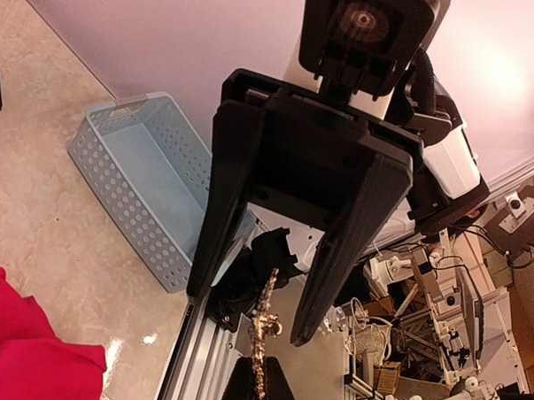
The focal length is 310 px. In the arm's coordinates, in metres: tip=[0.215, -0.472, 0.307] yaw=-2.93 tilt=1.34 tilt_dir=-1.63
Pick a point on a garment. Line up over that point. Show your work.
Garment: at (27, 376)
Where the gripper would land: (50, 391)
Gap right in the picture ~ -0.026 m
Gap up in the picture ~ 0.003 m
Picture right, in the arm's axes = (cos(yaw), sin(yaw)) = (cos(-2.93), sin(-2.93)) = (-0.978, -0.210)
Picture up, in the arm's axes = (-sin(yaw), cos(yaw)) = (0.210, -0.978)
Move = gap right * picture right + gap up * picture up = -0.026 * (-0.978, -0.210) + 0.003 * (0.210, -0.978) = (0.026, 0.003) m
New position = tip + move = (0.215, -0.472) + (0.026, 0.003) = (0.241, -0.469) m
Distance to move = sqrt(0.026**2 + 0.003**2) = 0.026 m
Lined up before moving (within 0.02 m)? 0.026 >= 0.02, so no
